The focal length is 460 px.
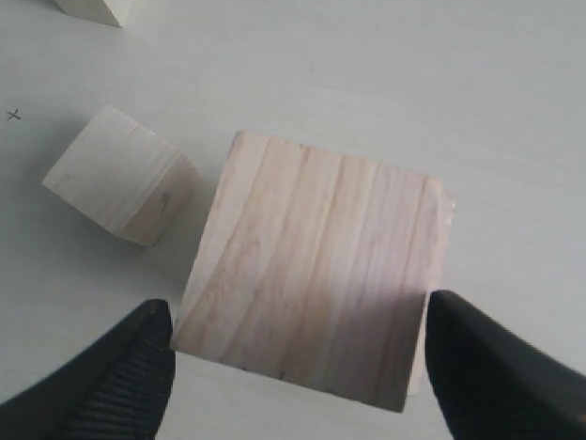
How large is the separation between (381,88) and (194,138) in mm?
116

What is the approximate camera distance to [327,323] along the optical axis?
118 mm

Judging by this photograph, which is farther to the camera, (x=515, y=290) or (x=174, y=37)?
(x=174, y=37)

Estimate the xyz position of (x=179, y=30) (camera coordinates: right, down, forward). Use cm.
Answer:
(-7.1, -11.9, 28.8)

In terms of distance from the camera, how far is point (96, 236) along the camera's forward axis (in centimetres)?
26.7

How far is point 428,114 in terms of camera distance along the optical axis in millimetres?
274

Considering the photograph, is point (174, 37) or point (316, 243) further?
point (174, 37)

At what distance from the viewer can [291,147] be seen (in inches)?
5.14

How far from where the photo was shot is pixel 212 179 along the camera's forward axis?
271 millimetres

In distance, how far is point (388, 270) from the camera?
122mm

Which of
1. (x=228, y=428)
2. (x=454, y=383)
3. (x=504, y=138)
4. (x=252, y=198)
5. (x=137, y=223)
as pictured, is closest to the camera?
(x=454, y=383)

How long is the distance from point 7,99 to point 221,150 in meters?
0.137

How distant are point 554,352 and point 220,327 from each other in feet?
0.686

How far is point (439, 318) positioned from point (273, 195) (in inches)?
2.05

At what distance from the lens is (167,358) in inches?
4.56

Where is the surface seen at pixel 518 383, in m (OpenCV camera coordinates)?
(0.037, 0.026, 0.077)

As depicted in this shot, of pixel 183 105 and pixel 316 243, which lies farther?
pixel 183 105

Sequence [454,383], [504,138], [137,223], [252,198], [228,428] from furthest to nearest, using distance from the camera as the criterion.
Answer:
1. [504,138]
2. [228,428]
3. [137,223]
4. [252,198]
5. [454,383]

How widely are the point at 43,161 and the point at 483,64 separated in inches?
10.60

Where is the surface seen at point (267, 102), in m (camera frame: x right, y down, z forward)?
(-0.016, -0.071, 0.278)

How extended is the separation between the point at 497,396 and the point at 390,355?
0.111 ft

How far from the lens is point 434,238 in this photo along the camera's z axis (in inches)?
4.94

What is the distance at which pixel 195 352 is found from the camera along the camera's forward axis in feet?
0.381
